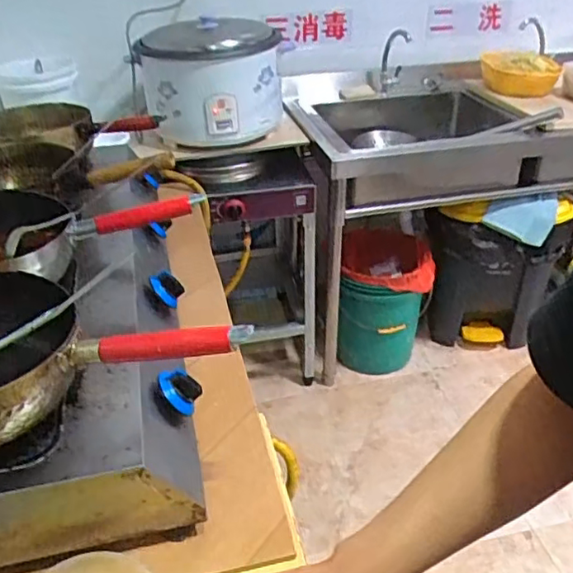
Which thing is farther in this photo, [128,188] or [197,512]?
[128,188]

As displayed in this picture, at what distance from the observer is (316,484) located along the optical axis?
1.563 metres

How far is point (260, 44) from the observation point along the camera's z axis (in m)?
1.457

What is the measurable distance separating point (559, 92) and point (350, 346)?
930mm

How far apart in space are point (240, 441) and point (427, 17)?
159.0 centimetres

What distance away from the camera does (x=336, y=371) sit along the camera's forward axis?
74.78 inches

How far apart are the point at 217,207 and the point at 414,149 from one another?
516mm

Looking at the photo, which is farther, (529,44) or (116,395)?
(529,44)

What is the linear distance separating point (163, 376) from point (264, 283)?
151.1 centimetres

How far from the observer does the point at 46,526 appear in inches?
22.58

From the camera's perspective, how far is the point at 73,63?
65.11 inches

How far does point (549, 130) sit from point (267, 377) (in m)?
1.105

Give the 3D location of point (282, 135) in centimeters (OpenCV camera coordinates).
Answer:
(-1.0, -41.0, 164.2)

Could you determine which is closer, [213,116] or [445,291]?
[213,116]

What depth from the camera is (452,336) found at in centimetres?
194.1

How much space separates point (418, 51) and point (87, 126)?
1139 millimetres

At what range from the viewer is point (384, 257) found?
1.993m

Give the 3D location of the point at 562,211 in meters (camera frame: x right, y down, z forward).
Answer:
(0.778, -0.210, 1.699)

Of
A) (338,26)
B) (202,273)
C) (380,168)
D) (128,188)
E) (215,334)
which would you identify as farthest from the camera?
(338,26)

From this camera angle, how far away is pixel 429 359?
1.926m

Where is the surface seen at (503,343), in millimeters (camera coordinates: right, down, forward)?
(700, 183, 1948)

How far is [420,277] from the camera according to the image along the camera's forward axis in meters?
1.733

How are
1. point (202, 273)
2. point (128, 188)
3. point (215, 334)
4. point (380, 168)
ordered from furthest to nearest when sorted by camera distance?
point (380, 168) > point (202, 273) > point (128, 188) > point (215, 334)
